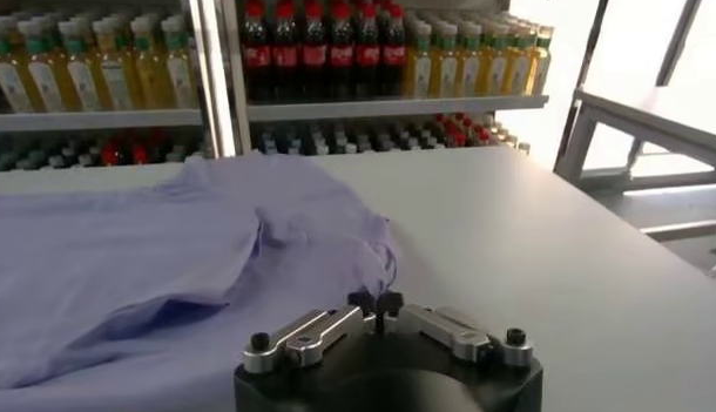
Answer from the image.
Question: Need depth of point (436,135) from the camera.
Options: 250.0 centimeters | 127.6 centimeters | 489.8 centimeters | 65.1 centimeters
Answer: 127.6 centimeters

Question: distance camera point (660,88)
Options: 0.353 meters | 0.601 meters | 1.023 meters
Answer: 1.023 meters

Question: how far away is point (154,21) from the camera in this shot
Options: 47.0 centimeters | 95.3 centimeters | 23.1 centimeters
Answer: 95.3 centimeters

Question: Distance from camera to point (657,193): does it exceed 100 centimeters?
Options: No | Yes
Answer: Yes

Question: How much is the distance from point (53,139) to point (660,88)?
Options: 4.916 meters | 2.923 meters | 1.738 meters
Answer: 1.738 meters

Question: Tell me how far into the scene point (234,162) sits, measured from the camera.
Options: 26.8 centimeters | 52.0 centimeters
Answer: 52.0 centimeters

